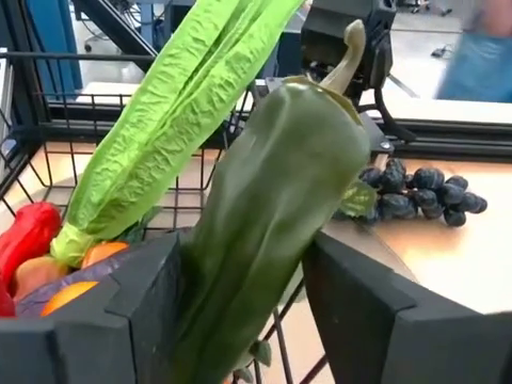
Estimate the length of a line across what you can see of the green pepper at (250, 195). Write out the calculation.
Real size ≈ 3.2 cm
Edge pixels: (213, 176), (317, 230)
Apparent size = √((317 − 213)² + (230 − 176)²) = 117 px
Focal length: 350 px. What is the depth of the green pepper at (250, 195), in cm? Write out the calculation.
Distance from the camera = focal length × real size ÷ apparent size = 350 × 3.2 ÷ 117 = 9.6 cm
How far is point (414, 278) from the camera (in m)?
0.270
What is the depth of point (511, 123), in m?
0.470
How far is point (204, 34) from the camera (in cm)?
24.8
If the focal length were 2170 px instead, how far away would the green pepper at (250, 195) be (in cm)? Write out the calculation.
Distance from the camera = focal length × real size ÷ apparent size = 2170 × 3.2 ÷ 117 = 59.4 cm
